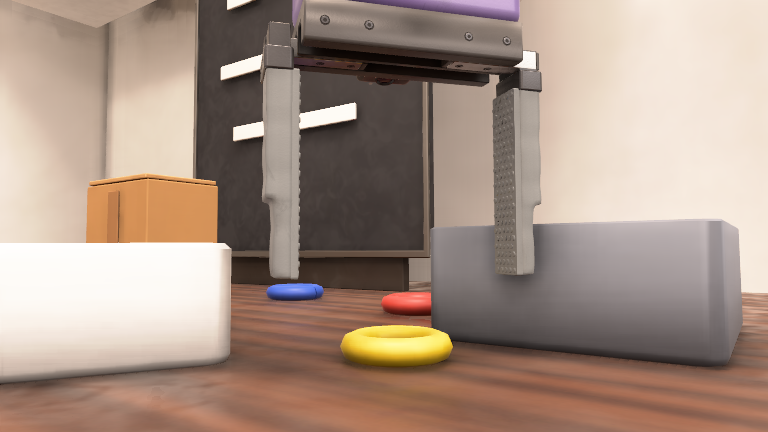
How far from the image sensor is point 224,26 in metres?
0.954

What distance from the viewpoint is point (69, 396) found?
212 millimetres

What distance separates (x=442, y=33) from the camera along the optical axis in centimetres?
26.3

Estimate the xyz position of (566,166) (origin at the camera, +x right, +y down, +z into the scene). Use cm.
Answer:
(30.8, -8.4, 92.1)

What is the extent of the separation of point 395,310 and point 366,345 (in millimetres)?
202

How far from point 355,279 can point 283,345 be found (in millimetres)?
445

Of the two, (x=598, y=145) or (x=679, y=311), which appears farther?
(x=598, y=145)

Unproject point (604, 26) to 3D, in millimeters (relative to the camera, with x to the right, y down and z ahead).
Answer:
(362, -311, 896)

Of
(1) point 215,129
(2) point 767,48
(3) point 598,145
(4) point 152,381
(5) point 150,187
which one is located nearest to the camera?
(4) point 152,381

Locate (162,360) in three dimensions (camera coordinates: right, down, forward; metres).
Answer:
(-0.103, 0.067, 0.253)

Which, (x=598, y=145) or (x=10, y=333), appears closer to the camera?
(x=10, y=333)

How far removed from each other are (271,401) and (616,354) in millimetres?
175

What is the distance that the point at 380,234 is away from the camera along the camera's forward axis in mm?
738

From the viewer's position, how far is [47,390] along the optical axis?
0.221m

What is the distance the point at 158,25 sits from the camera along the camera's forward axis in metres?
1.654

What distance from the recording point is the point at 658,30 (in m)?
0.849

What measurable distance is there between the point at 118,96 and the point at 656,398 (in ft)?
6.213

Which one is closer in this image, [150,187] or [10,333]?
[10,333]

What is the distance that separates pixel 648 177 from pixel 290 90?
2.458 feet

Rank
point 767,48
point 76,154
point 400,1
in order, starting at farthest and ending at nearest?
1. point 76,154
2. point 767,48
3. point 400,1

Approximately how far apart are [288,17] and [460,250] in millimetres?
660

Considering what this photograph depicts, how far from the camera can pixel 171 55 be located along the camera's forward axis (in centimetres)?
160.7

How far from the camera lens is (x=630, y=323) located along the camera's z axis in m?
0.272
